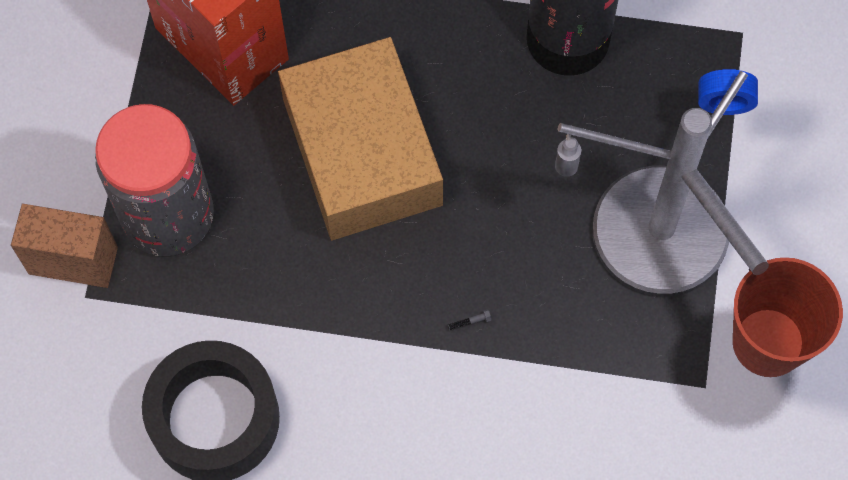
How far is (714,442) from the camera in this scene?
1578 mm

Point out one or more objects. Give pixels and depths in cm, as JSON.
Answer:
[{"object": "plug", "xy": [568, 157], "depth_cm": 147.2}]

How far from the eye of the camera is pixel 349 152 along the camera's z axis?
160.1 cm

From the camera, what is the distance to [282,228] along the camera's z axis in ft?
5.397

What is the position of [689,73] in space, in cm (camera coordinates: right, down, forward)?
(24.0, -15.1, 169.4)

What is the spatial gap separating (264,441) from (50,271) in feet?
0.805

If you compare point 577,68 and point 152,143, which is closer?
point 152,143

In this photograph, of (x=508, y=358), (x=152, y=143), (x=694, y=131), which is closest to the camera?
(x=694, y=131)

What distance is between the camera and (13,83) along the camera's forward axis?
1695 mm

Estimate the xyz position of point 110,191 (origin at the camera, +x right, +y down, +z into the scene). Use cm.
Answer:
(-25.3, -3.9, 151.4)

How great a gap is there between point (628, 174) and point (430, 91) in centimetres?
19.5

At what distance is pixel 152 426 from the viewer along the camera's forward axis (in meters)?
1.536

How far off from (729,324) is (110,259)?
21.13 inches

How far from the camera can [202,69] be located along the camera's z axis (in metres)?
1.680

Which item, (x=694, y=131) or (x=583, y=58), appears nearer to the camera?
(x=694, y=131)

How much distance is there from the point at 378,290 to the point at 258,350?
0.116m

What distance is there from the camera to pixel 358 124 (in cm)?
161.0

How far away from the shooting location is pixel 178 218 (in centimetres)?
156.0
